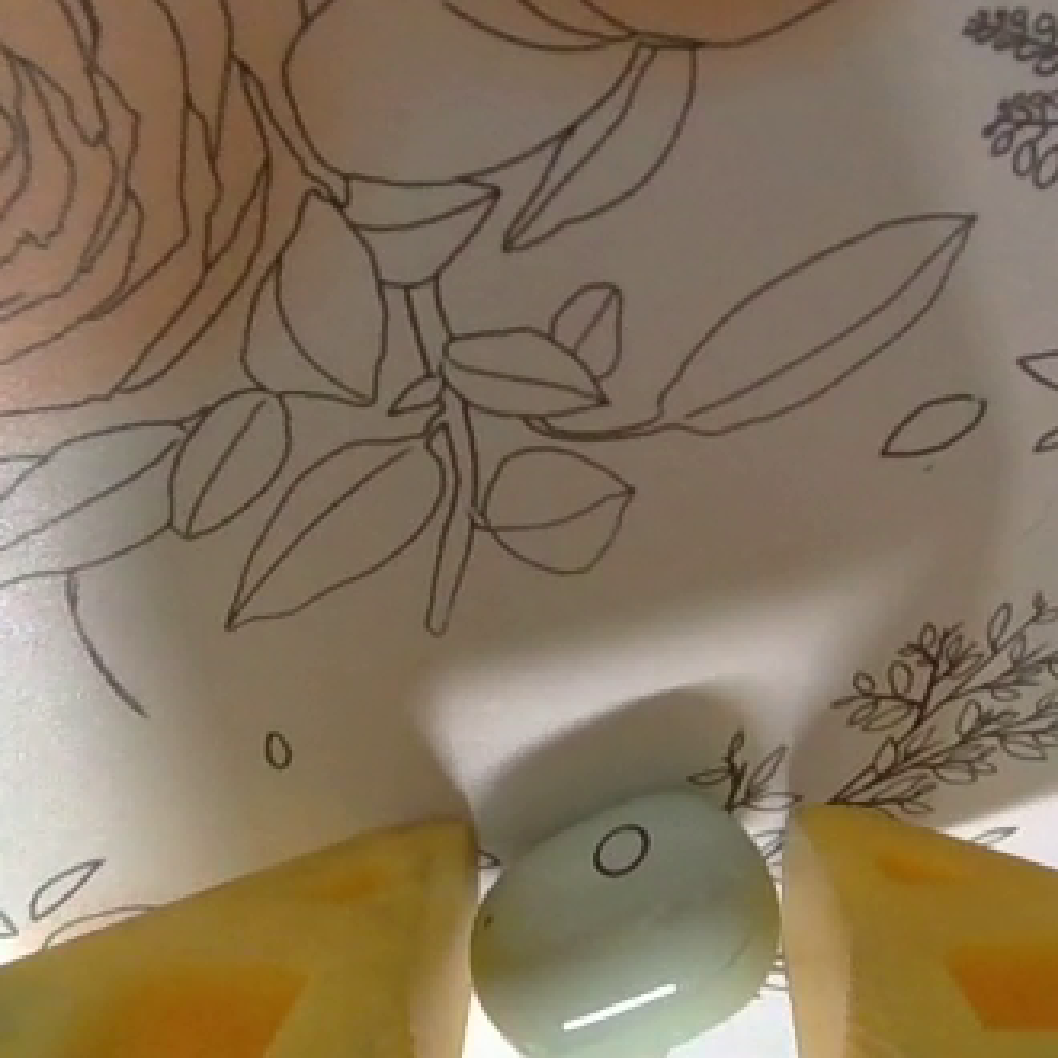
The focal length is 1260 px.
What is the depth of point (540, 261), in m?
0.068
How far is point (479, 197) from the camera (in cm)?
6.6
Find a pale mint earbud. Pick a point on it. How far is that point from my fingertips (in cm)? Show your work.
Where the fingertips would meet: pixel (628, 867), depth: about 9.3 cm
Pale mint earbud: pixel (626, 934), depth: about 8.4 cm
Ahead = object depth - fingertip depth = 8.4 - 9.3 = -0.9 cm
Right of the fingertips: about 0.0 cm
Down from the fingertips: about 0.1 cm
Total distance = sqrt(ahead^2 + right^2 + down^2) = sqrt((-0.9)^2 + 0.0^2 + 0.1^2) = 0.9 cm
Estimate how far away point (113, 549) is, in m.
0.074
